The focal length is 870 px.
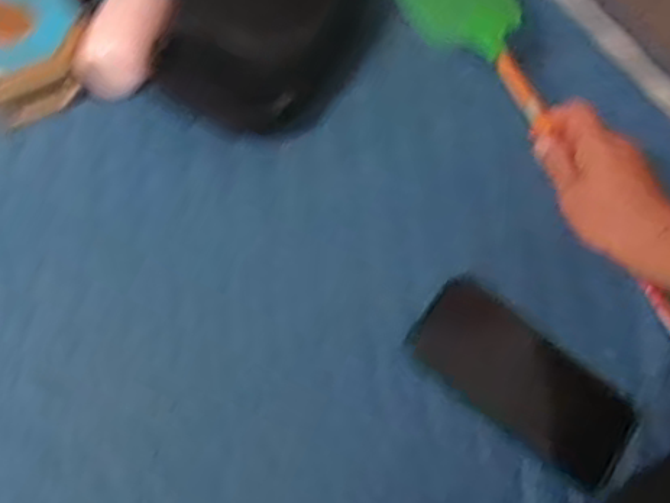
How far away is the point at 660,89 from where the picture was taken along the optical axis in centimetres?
79.7

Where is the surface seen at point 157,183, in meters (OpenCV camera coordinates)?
(-0.145, -0.055, 0.693)

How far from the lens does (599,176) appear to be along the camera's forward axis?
614 millimetres

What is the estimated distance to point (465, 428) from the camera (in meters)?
0.632

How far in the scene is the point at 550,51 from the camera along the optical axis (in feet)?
2.602

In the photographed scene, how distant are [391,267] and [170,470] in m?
0.224

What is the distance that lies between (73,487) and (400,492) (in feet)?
0.721

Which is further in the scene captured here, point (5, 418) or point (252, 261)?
point (252, 261)

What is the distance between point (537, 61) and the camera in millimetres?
791

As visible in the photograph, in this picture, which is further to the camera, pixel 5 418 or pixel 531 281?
pixel 531 281

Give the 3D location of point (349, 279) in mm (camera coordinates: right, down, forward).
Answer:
(10, 20, 675)

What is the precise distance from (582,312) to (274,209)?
247 mm

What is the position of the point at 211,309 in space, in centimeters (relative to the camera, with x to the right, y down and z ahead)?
(-9.3, 4.3, 64.8)

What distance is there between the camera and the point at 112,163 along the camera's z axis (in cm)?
70.1

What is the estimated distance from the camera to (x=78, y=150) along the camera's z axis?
702 mm

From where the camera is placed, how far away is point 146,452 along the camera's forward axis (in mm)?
593

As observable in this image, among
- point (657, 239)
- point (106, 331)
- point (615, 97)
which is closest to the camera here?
point (657, 239)

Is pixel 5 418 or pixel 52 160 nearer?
pixel 5 418

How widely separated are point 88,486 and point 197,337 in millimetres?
128

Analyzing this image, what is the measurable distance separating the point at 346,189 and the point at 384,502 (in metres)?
0.239

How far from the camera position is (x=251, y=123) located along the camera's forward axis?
723mm

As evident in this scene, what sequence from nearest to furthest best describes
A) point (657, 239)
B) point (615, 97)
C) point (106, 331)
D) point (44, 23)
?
1. point (657, 239)
2. point (106, 331)
3. point (44, 23)
4. point (615, 97)

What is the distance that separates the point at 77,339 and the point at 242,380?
12.6 cm
